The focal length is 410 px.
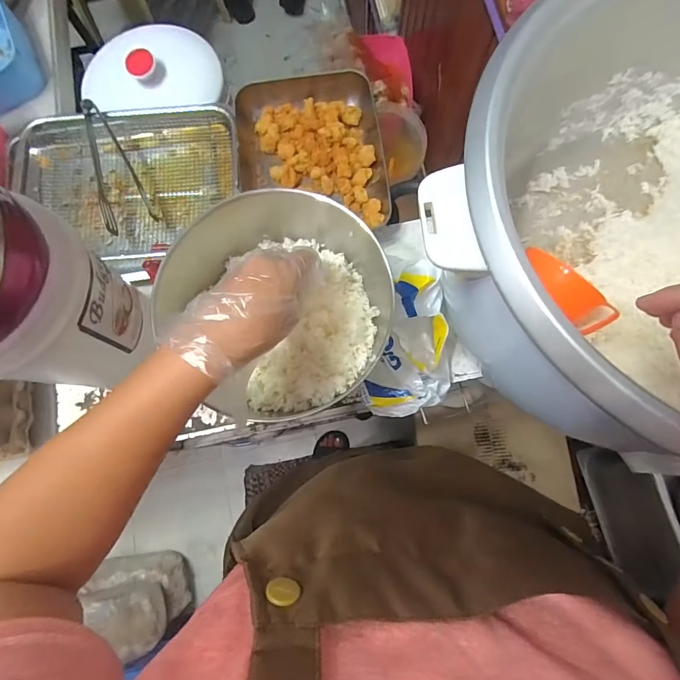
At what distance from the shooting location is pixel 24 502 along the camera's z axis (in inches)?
9.20

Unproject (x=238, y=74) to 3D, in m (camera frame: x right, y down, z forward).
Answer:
(-0.378, -0.985, 1.504)

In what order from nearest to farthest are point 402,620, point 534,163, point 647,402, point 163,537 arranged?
point 402,620 → point 647,402 → point 534,163 → point 163,537

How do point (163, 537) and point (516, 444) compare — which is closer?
point (516, 444)

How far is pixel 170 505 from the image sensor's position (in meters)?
1.260

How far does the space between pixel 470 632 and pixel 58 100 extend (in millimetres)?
893

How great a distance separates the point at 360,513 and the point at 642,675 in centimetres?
14.8

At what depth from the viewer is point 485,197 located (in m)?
0.289

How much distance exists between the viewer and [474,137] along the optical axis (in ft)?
0.991

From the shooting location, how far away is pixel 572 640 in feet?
0.651

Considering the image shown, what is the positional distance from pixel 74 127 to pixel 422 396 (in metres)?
0.605

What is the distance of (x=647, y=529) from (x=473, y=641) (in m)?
0.822

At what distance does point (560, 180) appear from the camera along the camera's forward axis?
461mm

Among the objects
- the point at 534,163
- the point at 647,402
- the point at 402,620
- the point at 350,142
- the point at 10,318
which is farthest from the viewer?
the point at 350,142

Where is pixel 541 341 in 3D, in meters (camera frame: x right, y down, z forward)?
(0.136, 0.001, 0.274)

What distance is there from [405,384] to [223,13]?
1.652 meters

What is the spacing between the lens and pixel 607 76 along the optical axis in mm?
437

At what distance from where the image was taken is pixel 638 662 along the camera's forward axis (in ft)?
0.627

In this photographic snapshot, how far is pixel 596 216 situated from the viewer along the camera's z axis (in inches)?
17.75

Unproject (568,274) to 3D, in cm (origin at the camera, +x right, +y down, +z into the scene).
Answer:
(20.5, -5.9, 36.4)

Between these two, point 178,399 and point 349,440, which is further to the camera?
point 349,440

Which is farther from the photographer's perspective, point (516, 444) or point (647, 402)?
point (516, 444)

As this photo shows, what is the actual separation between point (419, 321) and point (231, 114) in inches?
14.94
